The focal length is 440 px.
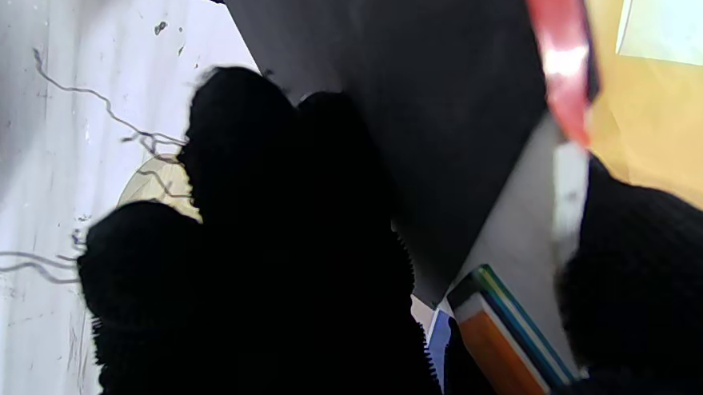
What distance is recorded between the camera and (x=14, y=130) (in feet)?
0.701

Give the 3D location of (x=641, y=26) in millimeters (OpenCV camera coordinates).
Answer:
(411, -242, 586)

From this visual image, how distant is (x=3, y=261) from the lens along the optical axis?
0.753 ft

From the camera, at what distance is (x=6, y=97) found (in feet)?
0.671

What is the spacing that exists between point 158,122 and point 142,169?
0.034 meters

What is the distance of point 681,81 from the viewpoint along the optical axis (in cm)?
56.0

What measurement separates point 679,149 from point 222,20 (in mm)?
565

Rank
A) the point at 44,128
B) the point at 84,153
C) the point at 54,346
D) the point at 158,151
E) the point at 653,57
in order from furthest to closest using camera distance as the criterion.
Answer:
the point at 653,57 → the point at 158,151 → the point at 54,346 → the point at 84,153 → the point at 44,128

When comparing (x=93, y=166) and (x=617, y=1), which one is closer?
(x=93, y=166)

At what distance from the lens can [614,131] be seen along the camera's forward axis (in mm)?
551

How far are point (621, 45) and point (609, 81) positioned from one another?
0.203 ft

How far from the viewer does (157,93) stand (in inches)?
12.09

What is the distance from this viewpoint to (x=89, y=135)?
260 mm

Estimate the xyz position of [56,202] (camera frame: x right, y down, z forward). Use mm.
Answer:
(-160, 3, 252)

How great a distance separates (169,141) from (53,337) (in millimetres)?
149

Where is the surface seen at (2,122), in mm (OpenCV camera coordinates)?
(-154, -33, 207)

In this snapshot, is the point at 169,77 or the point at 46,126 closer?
the point at 46,126

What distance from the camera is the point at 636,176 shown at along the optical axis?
532 mm

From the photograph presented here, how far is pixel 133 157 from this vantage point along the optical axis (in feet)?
0.998

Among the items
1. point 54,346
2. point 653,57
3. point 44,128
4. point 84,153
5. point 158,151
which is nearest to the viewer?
point 44,128

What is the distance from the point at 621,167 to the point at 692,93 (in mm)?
153

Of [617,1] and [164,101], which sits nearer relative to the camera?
[164,101]

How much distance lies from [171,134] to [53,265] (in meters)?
0.120
